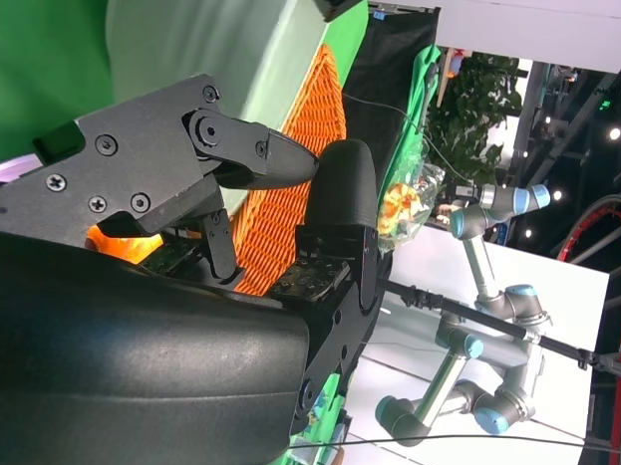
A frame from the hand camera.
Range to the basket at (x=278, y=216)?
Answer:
0.49 m
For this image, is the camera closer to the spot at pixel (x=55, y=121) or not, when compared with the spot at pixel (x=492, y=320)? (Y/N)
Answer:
Y
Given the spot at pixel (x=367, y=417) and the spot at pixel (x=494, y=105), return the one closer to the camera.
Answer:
the spot at pixel (x=367, y=417)
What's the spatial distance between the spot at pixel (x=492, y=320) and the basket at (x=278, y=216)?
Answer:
0.61 m
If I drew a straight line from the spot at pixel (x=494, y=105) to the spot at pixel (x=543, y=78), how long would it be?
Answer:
0.62 m
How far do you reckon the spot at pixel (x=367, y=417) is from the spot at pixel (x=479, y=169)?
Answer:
3.33 m
